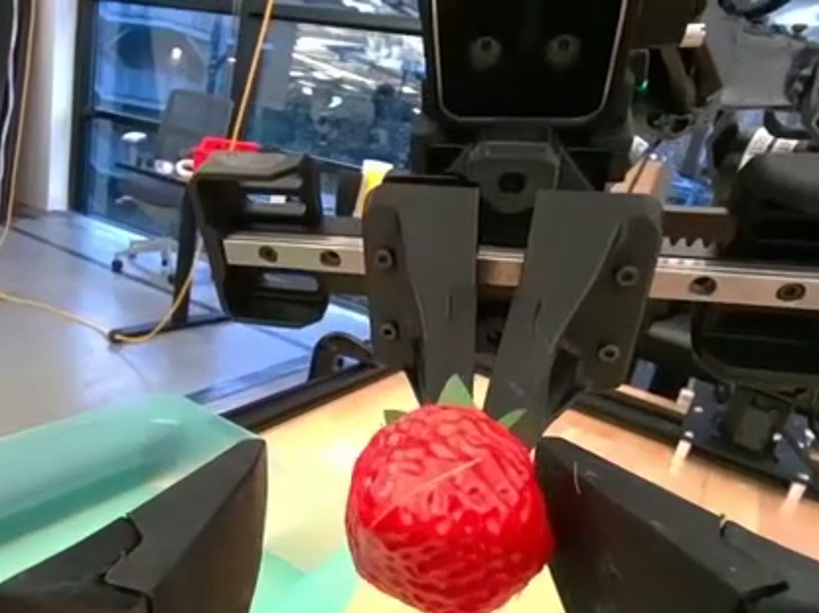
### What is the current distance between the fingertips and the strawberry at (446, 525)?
2.2 centimeters

